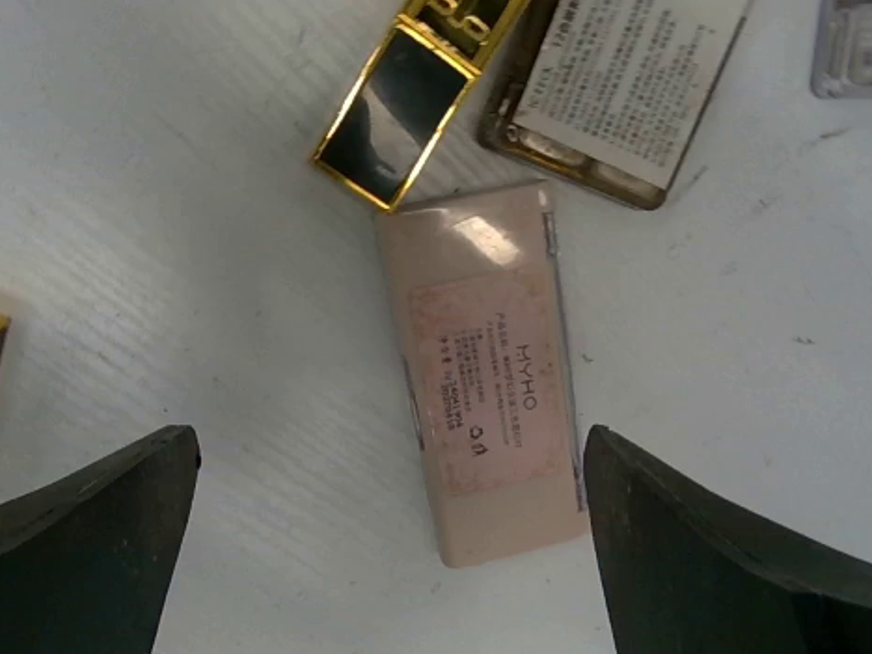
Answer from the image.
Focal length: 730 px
Prompt: Guess how far the pink rectangular palette seen at x=485, y=377 is from the lens. [inches]
Response: 7.8 inches

Prompt: What length does the pink rectangular palette seen at x=485, y=377 have in inches?
Response: 4.1 inches

Prompt: Ignore everything else; how wide is the pink rectangular palette seen at x=485, y=377 in inches?
Response: 1.7 inches

Prompt: The pink rectangular palette seen at x=485, y=377 is how far from the brown labelled palette seen at x=643, y=45 in inches?
Response: 3.6 inches

